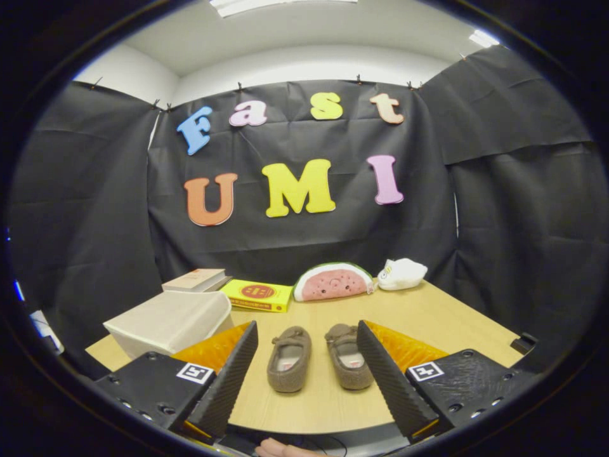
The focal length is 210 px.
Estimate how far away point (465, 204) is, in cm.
94.3
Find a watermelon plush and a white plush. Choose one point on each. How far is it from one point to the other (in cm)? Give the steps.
Watermelon plush: at (339, 280), depth ~ 72.6 cm
White plush: at (401, 275), depth ~ 70.2 cm
Difference across the image ~ 23.3 cm
Depth difference = 72.6 - 70.2 = 2.4 cm
Total distance = sqrt(difference across the image**2 + depth difference**2) = sqrt(23.3**2 + 2.4**2) = 23.4 cm
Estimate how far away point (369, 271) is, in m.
1.05
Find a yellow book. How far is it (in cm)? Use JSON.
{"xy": [260, 296], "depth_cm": 68.7}
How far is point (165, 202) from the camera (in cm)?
103.3
